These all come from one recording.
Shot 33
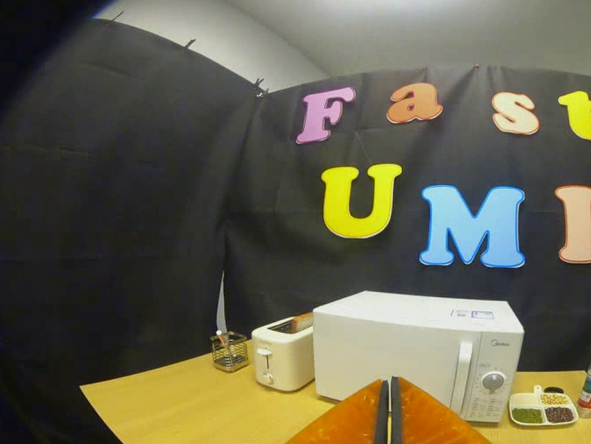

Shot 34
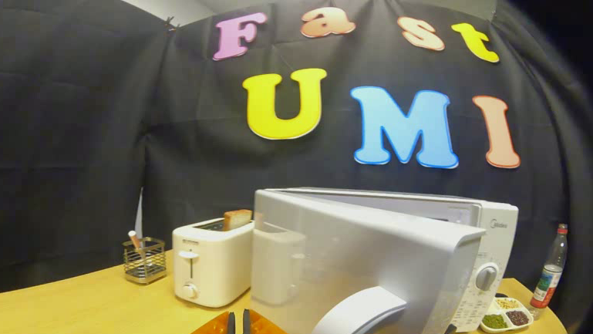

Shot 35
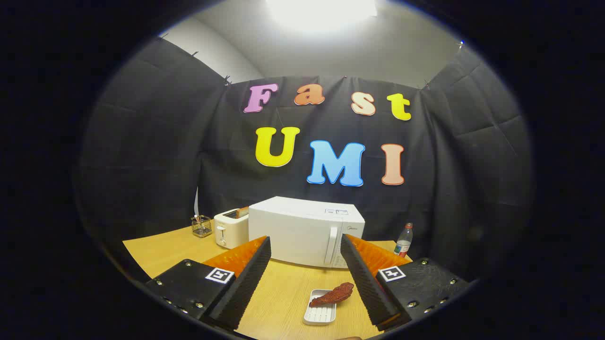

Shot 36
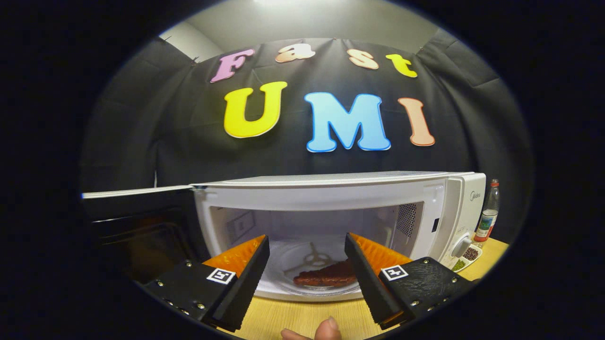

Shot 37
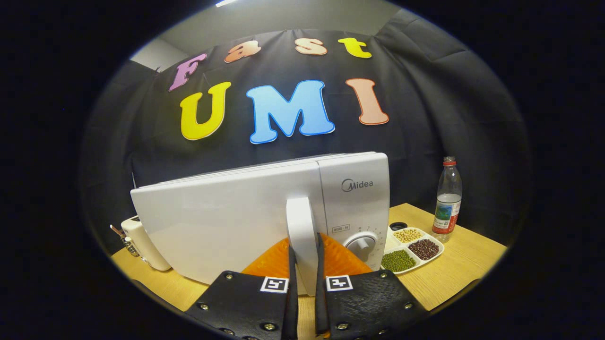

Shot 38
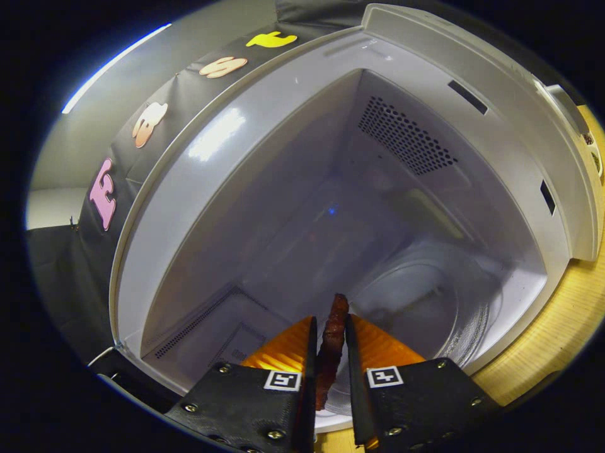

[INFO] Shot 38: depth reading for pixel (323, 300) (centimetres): 30.1
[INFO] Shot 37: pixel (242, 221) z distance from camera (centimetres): 14.7
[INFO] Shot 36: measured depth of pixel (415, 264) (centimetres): 7.0
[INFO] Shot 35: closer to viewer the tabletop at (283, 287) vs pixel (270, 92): tabletop at (283, 287)
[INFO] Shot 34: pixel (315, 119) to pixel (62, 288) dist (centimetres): 93.9
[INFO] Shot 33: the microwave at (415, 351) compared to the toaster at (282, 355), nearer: microwave
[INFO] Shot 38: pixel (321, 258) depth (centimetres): 29.9
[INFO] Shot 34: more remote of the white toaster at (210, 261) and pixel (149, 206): pixel (149, 206)
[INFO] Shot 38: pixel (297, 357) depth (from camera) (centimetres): 8.2
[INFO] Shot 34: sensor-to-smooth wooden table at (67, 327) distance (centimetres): 19.0
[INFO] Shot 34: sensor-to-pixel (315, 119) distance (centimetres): 87.5
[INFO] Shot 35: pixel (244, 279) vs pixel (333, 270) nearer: pixel (244, 279)
